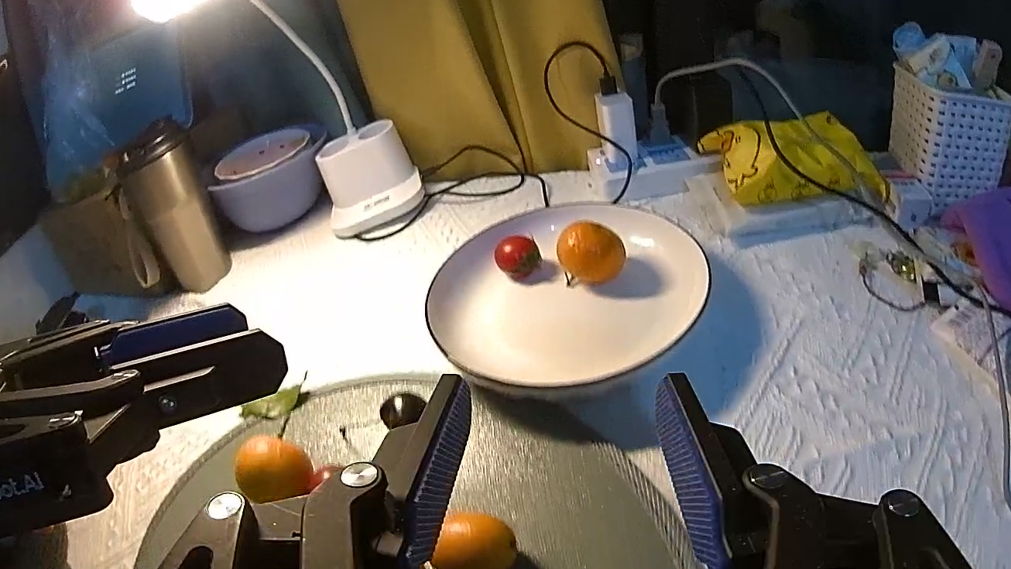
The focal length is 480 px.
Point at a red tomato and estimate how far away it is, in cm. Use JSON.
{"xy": [518, 257], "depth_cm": 32.5}
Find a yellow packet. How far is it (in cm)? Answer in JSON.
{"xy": [793, 156], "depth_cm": 31.9}
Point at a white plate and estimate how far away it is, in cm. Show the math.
Position in the image: (647, 317)
Endpoints: (428, 325), (708, 265)
Apparent size = √((708 - 428)² + (325 - 265)²) = 286 px
Actual size ≈ 17.5 cm
Depth = focal length · actual size / apparent size = 480 · 17.5 / 286 = 29.4 cm
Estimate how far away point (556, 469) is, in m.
0.21
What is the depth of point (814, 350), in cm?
24.8
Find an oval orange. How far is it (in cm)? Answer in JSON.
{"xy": [471, 546], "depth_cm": 15.7}
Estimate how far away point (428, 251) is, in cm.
39.4
